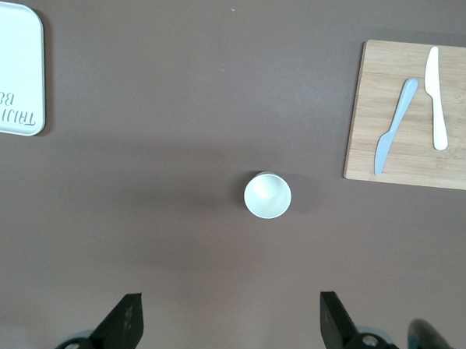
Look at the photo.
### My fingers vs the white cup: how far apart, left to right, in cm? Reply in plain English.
I'd say 4.5 centimetres to the right.

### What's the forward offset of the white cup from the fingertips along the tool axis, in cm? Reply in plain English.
About 39.4 centimetres.

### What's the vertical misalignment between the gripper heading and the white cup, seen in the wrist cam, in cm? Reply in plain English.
Should be 0.3 centimetres up.

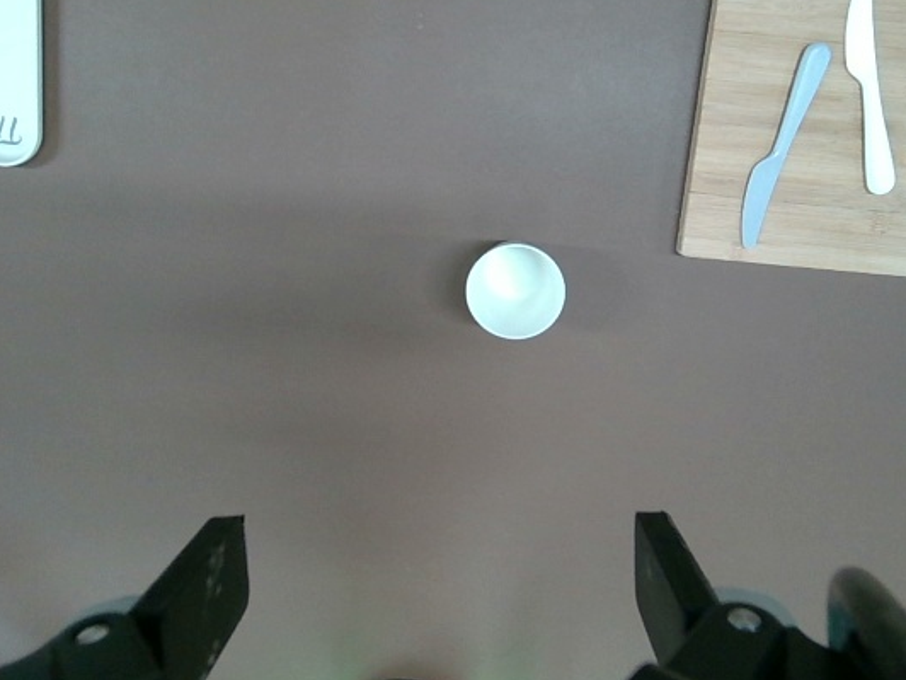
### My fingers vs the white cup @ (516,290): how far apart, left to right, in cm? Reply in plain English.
I'd say 4.3 centimetres to the right.

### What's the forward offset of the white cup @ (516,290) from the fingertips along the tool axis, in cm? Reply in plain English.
About 40.9 centimetres.

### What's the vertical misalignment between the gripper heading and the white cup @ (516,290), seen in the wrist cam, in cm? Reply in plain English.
Should be 0.7 centimetres up.

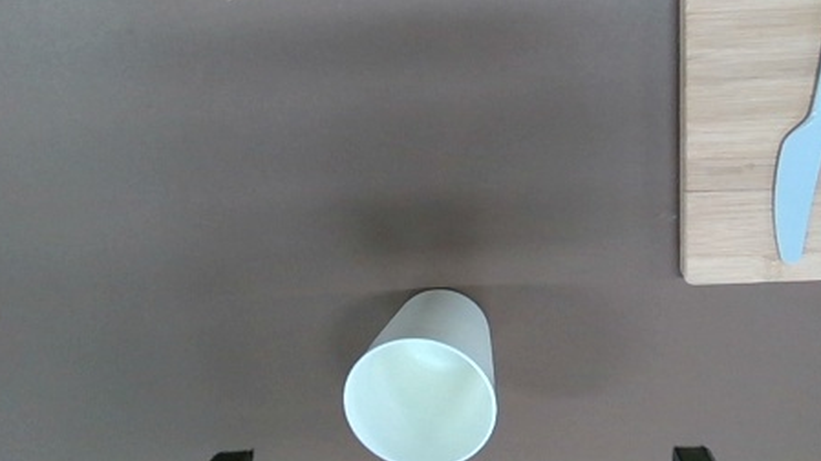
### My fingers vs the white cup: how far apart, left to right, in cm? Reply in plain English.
I'd say 3.9 centimetres to the left.

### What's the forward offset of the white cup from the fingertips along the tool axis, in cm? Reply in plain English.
About 23.4 centimetres.

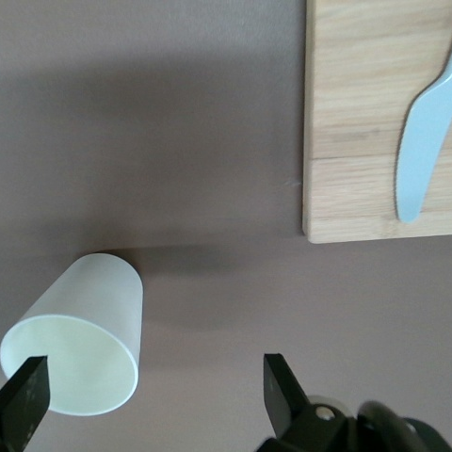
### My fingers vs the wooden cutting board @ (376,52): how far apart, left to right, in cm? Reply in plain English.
I'd say 11.0 centimetres to the right.

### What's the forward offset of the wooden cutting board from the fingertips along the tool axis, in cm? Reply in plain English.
About 3.3 centimetres.

